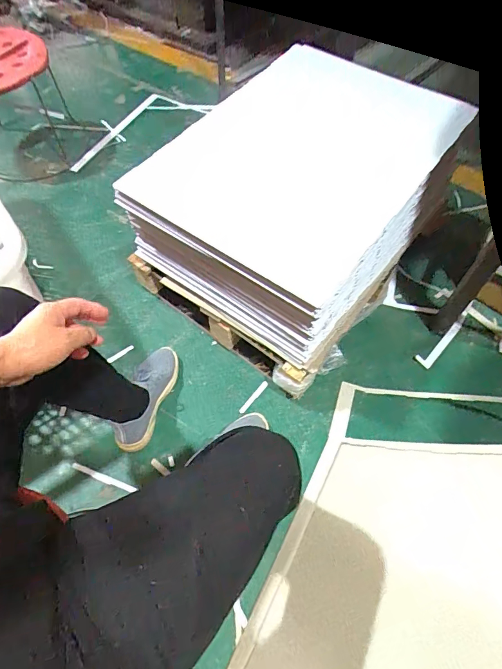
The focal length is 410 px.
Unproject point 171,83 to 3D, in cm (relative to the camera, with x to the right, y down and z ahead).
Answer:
(-26.6, -83.8, 136.3)

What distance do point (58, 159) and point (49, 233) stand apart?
29.2cm

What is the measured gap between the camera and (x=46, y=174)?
136.6cm

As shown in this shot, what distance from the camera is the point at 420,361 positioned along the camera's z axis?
985 mm

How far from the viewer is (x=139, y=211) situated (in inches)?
29.75

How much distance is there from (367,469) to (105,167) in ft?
3.95

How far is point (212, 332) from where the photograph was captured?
101.0 centimetres

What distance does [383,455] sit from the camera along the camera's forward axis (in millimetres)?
812

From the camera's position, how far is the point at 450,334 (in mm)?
1000

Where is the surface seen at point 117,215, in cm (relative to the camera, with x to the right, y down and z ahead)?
(-39.9, -35.6, 121.7)

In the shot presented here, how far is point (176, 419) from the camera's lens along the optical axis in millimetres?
924

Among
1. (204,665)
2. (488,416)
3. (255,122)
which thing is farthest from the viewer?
(255,122)

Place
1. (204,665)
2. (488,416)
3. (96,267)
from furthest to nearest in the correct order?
(96,267), (488,416), (204,665)

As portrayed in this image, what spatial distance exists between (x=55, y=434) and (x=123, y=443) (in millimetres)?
179

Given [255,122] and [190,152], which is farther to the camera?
[255,122]

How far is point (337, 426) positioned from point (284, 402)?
0.425ft

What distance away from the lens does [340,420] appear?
922mm

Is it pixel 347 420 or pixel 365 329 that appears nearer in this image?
pixel 347 420

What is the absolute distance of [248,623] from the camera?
0.73 meters

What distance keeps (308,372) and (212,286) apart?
0.27 meters

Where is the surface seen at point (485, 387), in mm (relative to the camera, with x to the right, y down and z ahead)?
(548, 124, 952)

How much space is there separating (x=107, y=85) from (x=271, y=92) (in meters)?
0.76
